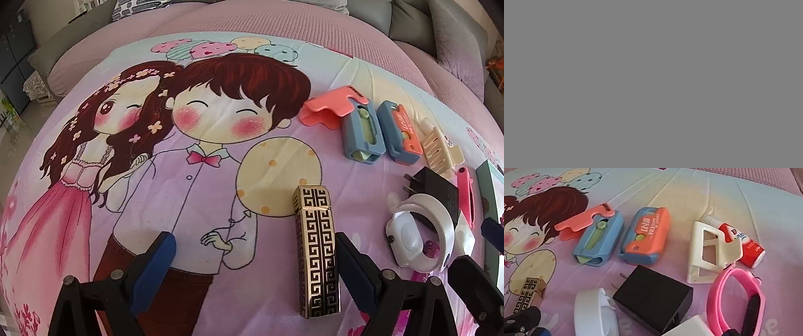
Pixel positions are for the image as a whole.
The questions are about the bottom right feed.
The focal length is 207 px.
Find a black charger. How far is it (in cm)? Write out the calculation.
Pixel: (651, 301)
Edges: (637, 321), (670, 277)
Apparent size = sqrt((670 - 637)**2 + (321 - 277)**2) = 55 px
Real size ~ 4.1 cm
Depth = focal length * real size / apparent size = 207 * 4.1 / 55 = 15.4 cm
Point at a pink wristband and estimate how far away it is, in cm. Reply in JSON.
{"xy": [735, 305], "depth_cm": 16.1}
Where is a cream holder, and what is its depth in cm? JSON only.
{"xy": [711, 251], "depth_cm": 17.3}
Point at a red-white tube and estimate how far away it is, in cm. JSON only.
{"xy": [747, 243], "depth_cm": 17.6}
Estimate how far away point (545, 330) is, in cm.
10.2
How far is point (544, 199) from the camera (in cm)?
29.3
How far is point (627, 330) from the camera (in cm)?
16.5
